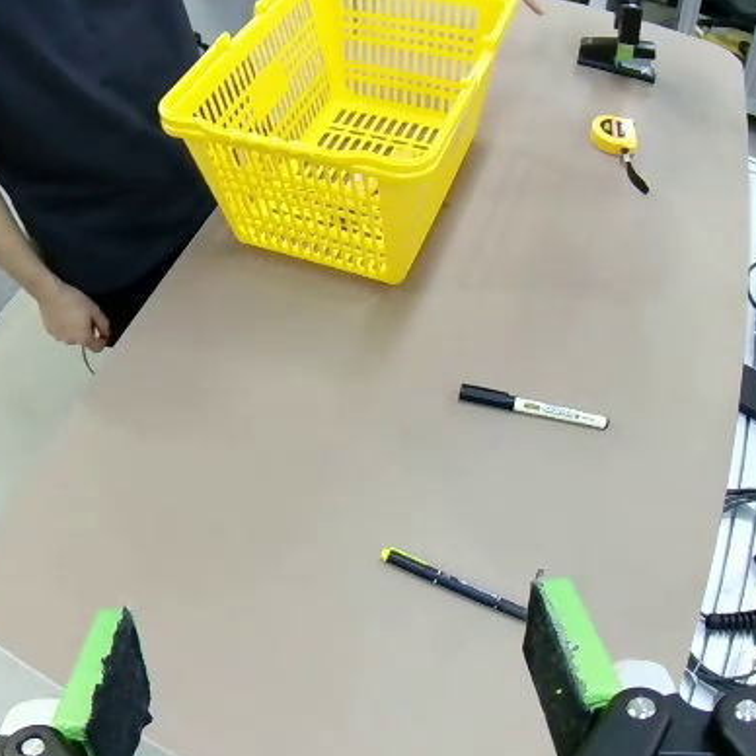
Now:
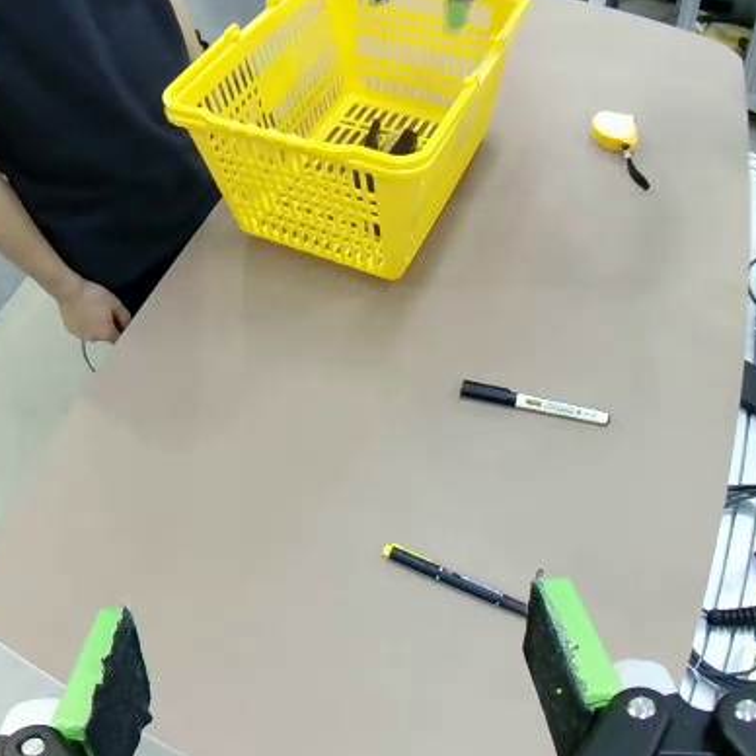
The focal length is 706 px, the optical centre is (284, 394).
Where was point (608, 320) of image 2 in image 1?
[607, 324]
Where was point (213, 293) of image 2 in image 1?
[212, 296]
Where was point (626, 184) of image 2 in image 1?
[625, 187]
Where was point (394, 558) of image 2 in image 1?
[392, 561]
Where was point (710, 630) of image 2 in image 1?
[708, 634]
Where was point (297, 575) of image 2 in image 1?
[294, 578]
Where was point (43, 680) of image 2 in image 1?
[40, 682]
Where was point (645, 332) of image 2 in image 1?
[644, 336]
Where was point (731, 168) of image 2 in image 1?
[730, 172]
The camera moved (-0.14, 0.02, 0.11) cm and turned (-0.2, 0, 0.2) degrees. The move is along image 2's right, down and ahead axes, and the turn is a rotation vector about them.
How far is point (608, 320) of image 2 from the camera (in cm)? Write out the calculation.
Same point in image 1: (607, 324)
Lens distortion: too large to triangulate
Depth by eye ~ 64.2 cm
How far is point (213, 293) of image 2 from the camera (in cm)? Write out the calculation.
Same point in image 1: (212, 296)
Lens distortion: small
With the camera's turn undone = (212, 296) rotated by (0.2, 0, -0.2) degrees = (212, 294)
Parallax in x = 212 - 213 = -1 px, too small to triangulate
Depth by eye ~ 71.4 cm
